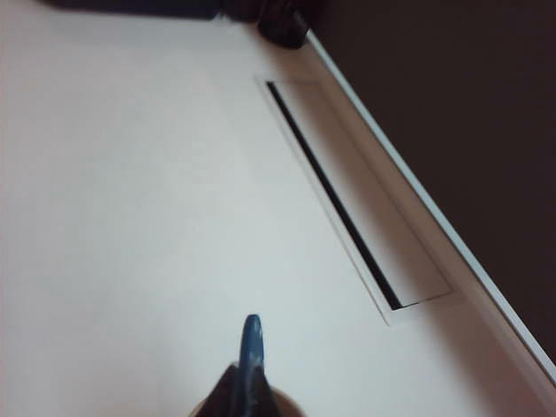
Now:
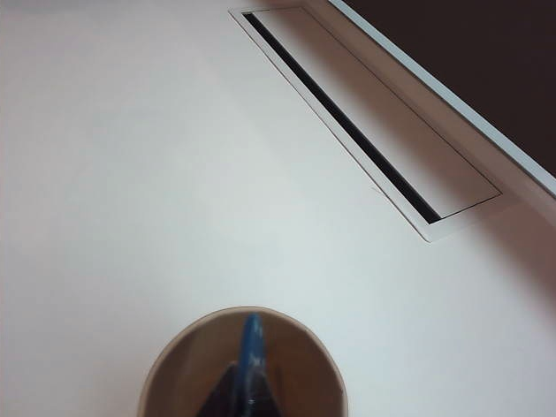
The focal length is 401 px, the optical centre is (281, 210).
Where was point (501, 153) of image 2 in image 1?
[458, 255]
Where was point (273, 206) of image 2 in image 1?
[269, 272]
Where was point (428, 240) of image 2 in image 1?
[389, 324]
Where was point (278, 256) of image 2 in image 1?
[268, 319]
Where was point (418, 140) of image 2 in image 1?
[394, 231]
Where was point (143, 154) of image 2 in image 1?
[166, 204]
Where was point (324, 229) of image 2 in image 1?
[308, 300]
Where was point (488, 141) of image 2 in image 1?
[449, 242]
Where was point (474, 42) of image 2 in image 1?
[452, 163]
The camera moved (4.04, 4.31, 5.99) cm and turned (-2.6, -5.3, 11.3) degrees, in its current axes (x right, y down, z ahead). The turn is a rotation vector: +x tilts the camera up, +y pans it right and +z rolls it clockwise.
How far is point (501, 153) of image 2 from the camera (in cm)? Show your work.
Match in image 1: (458, 255)
Lens distortion: small
Without the rotation = (458, 255) rotated by (2.6, 5.3, -11.3) degrees = (508, 198)
Parallax in y = 198 - 153 = 45 px
Pixels from centre = 198 - 210 = -12 px
Depth = (focal length · move down - pixels from centre · move ahead) / parallax = (401 · 4.31 - (-12) · 5.99) / 45 = (1728.31 - (-71.88)) / 45 = 1800.19 / 45 = 40.0 cm
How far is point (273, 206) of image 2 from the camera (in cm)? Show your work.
Match in image 1: (269, 272)
Lens distortion: small
Without the rotation = (269, 272) rotated by (2.6, 5.3, -11.3) degrees = (316, 251)
Parallax in y = 251 - 206 = 45 px
Pixels from centre = 251 - 210 = 41 px
Depth = (focal length · move down - pixels from centre · move ahead) / parallax = (401 · 4.31 - 41 · 5.99) / 45 = (1728.31 - 245.59) / 45 = 1482.72 / 45 = 32.9 cm
